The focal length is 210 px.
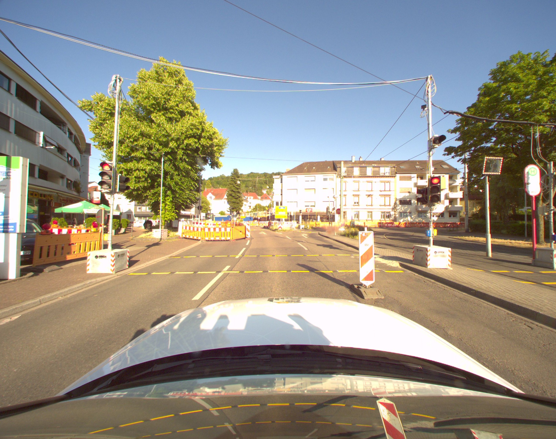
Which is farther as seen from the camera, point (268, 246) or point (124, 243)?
point (124, 243)

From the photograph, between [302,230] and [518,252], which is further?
[302,230]

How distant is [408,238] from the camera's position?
18.0 meters

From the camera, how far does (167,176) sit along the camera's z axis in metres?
16.1

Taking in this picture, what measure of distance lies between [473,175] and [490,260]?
10398 mm

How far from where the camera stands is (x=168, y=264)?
24.5 ft

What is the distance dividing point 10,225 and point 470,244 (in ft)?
71.0

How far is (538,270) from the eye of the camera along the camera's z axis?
6664 millimetres

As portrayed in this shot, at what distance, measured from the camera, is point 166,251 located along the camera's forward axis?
10.4 meters

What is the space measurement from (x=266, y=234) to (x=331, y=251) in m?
12.1

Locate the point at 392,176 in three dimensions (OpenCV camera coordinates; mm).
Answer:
(24886, -9279, 46843)

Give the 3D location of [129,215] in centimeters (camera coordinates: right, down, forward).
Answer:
(-4743, -80, 6484)

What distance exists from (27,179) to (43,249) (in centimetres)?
232

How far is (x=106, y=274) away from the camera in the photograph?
19.4ft

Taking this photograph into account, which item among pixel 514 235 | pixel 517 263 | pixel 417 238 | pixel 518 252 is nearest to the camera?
pixel 517 263

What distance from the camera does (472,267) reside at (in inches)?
272

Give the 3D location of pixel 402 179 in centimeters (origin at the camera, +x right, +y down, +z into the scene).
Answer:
(2726, -852, 4692)

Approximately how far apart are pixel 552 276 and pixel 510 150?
41.9ft

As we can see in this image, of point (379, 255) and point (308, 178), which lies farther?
point (308, 178)

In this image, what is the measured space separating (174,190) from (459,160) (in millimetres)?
22326

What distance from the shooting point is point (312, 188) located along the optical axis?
48.8m

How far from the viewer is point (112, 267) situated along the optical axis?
6121 millimetres

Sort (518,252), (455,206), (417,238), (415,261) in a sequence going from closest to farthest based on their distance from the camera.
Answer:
(415,261) < (518,252) < (417,238) < (455,206)
